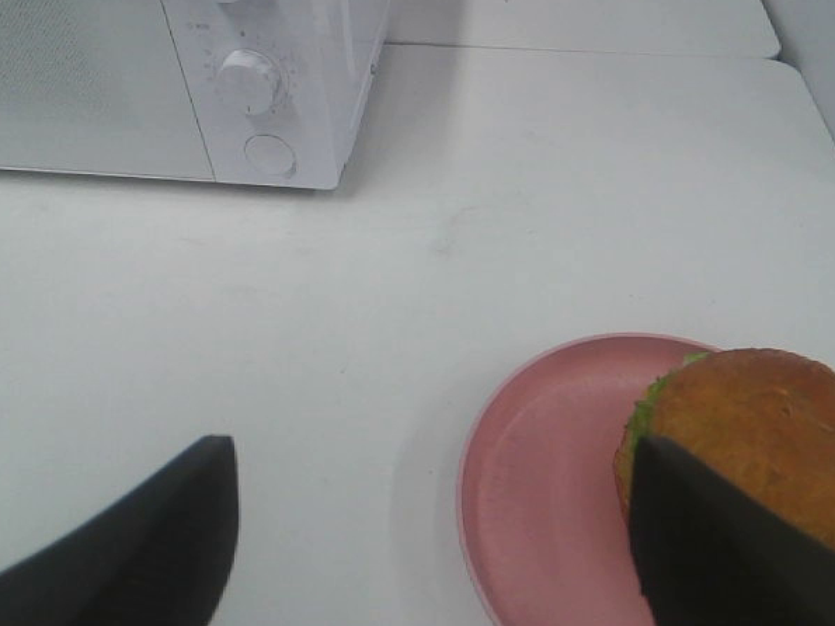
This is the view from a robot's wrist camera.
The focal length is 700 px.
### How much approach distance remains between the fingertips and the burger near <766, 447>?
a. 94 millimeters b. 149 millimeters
b

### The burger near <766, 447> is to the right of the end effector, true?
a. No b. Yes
b

